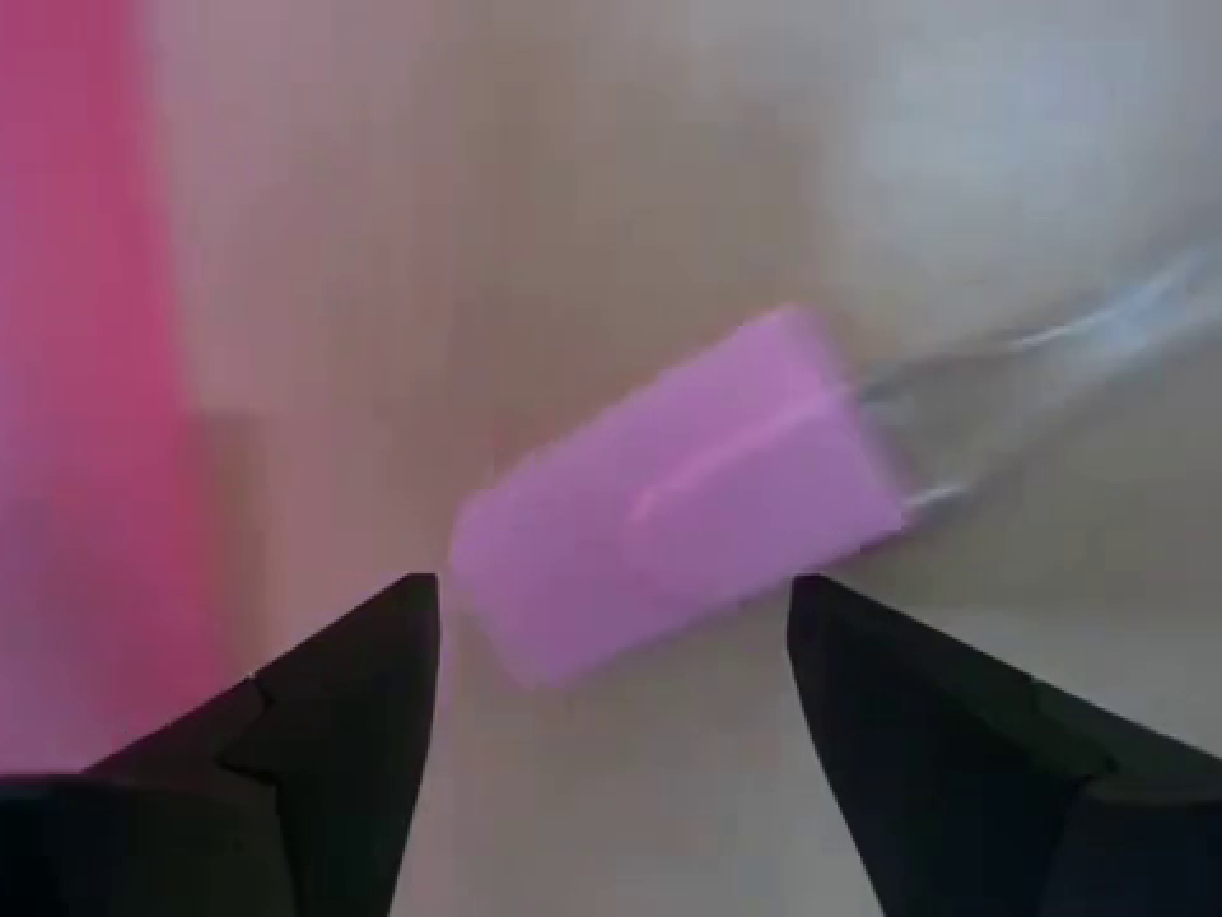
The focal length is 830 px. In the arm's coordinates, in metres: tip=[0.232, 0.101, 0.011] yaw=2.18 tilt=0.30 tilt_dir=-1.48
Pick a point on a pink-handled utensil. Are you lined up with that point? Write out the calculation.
Pink-handled utensil: at (675, 497)
Going straight down, the gripper lands at: (625, 593)
Offset right in the picture ~ 0.007 m
Offset up in the picture ~ 0.015 m
Picture right, in the arm's axes = (cos(yaw), sin(yaw)) = (cos(2.18), sin(2.18)) = (-0.572, 0.820)
Picture up, in the arm's axes = (-sin(yaw), cos(yaw)) = (-0.820, -0.572)
Move = offset right * picture right + offset up * picture up = 0.007 * (-0.572, 0.820) + 0.015 * (-0.820, -0.572) = (-0.016, -0.003) m
New position = tip + move = (0.232, 0.101) + (-0.016, -0.003) = (0.216, 0.098) m
Length of the move = sqrt((-0.016)**2 + (-0.003)**2) = 0.016 m
Lined up (within 0.02 m)? 0.016 < 0.02, so yes
